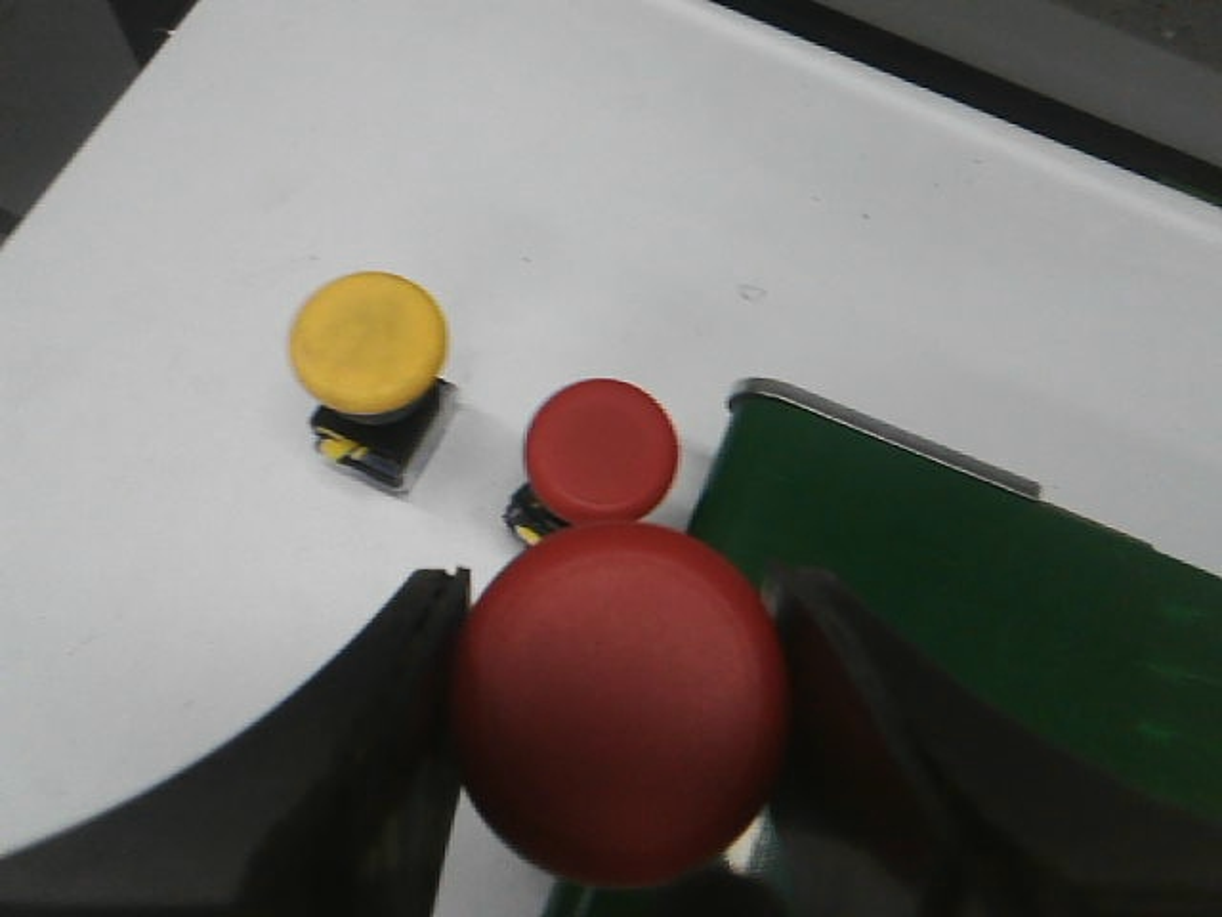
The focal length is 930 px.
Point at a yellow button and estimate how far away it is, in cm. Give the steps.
Pixel: (367, 342)
Edges: (291, 343), (445, 343)
Size in pixels = 445 - 291 = 154 px
Physical size ~ 3.7 cm
Depth = focal length * physical size / size in pixels = 930 * 3.7 / 154 = 22.3 cm
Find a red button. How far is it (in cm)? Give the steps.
Pixel: (621, 696)
Edges: (453, 704), (787, 704)
Size in pixels = 787 - 453 = 334 px
Physical size ~ 3.7 cm
Depth = focal length * physical size / size in pixels = 930 * 3.7 / 334 = 10.3 cm
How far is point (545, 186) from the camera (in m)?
0.340
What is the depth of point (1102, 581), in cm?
23.6
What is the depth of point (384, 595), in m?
0.283
